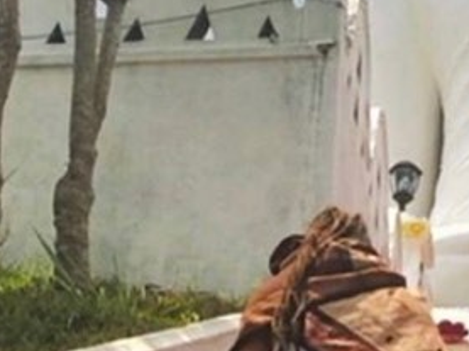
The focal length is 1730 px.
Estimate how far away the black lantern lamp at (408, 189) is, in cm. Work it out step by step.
Endpoints: (399, 161), (404, 211)
Real span ≈ 39.0 cm
Span in the image = sqrt((404 - 399)^2 + (211 - 161)^2) = 50 px
Distance from the camera = focal length * real span / span in the image = 1730 * 39.0 / 50 = 1349.4 cm
